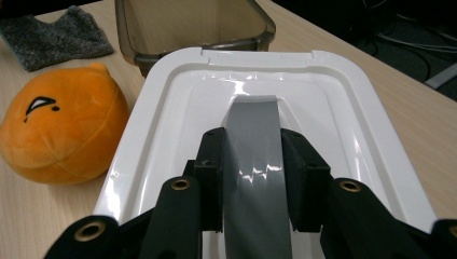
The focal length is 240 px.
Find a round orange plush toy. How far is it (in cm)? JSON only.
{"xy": [63, 126], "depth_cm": 21.0}
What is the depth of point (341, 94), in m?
0.177
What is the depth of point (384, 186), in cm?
11.4
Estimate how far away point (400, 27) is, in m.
1.924
